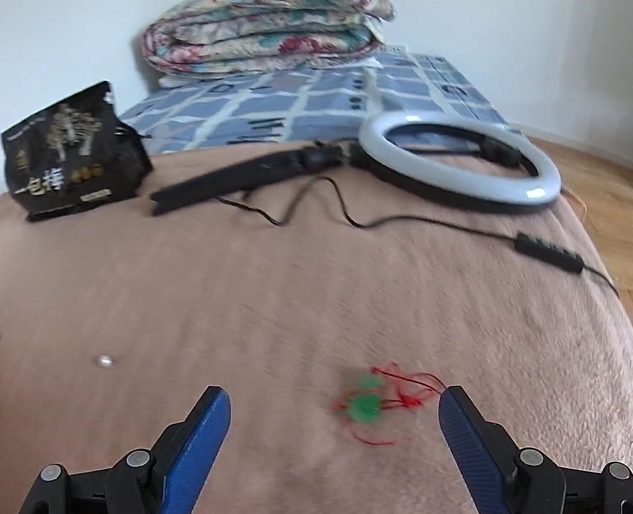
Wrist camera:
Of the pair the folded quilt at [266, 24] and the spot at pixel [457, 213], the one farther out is the folded quilt at [266, 24].
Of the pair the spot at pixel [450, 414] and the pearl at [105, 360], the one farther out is the pearl at [105, 360].
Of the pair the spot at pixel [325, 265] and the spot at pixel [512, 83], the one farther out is the spot at pixel [512, 83].
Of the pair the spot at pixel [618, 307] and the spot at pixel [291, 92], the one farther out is the spot at pixel [291, 92].
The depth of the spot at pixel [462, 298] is 21.5 centimetres.
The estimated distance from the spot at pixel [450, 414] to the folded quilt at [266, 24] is 101.9 centimetres.
